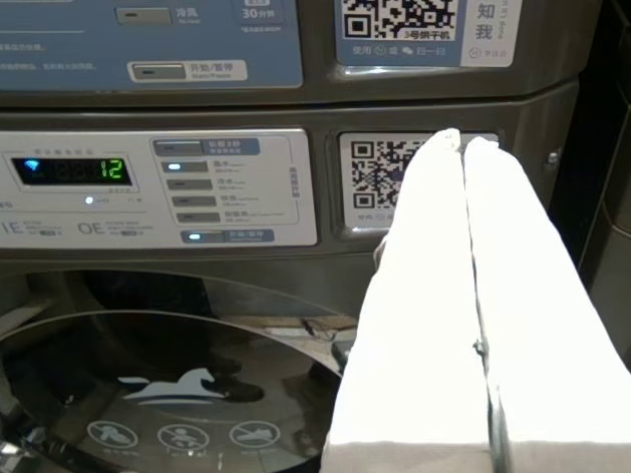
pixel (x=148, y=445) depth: 737 mm
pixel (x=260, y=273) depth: 493 mm
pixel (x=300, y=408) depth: 690 mm
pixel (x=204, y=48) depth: 354 mm
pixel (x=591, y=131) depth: 469 mm
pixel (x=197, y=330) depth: 615 mm
